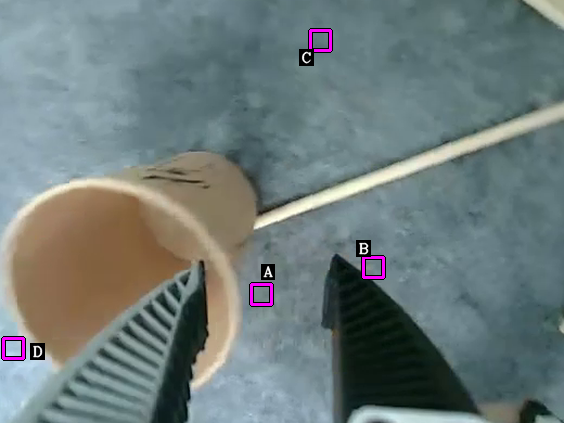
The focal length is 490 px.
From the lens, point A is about 0.25 metres away.
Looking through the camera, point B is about 0.24 metres away.
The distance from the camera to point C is 0.22 metres.
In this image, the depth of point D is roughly 0.26 metres.
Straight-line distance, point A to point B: 0.06 metres.
